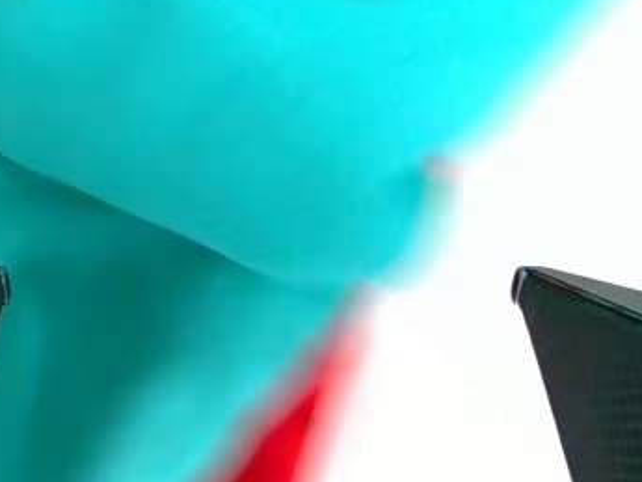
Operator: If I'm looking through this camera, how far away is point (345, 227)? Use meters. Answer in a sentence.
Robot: The camera is separated from point (345, 227) by 0.100 meters.
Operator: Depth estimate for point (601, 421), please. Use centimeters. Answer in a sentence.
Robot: The camera sees point (601, 421) at a depth of 9.1 centimeters.
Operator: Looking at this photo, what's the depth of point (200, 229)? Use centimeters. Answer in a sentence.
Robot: The distance from the camera to point (200, 229) is 10.2 centimeters.
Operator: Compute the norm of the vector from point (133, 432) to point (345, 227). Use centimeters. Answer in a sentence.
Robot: Point (345, 227) lies at a distance from point (133, 432) of about 4.2 centimeters.
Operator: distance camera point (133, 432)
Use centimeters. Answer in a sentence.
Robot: Point (133, 432) has a depth from the camera of 10.3 centimeters.
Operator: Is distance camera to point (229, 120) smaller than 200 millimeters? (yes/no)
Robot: Yes.
